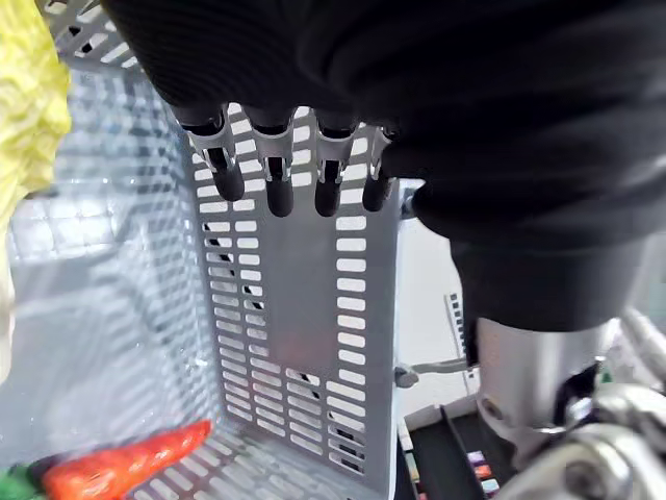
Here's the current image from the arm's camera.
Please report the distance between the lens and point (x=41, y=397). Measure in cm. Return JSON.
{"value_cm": 22.5}

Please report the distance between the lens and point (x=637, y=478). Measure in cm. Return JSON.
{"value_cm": 11.1}

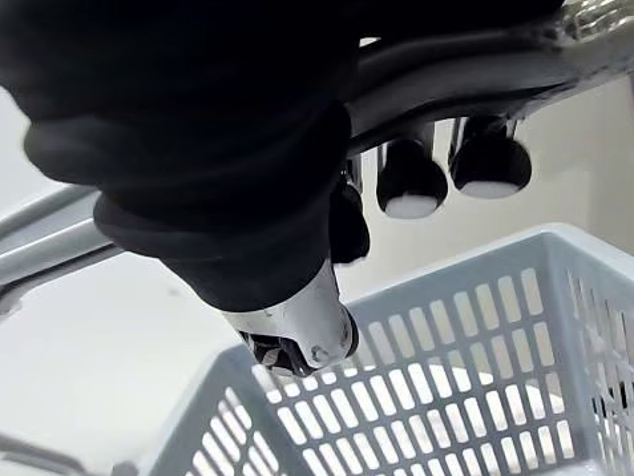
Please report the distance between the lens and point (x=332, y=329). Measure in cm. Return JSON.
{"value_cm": 12.5}

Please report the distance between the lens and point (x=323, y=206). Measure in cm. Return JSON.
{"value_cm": 8.0}

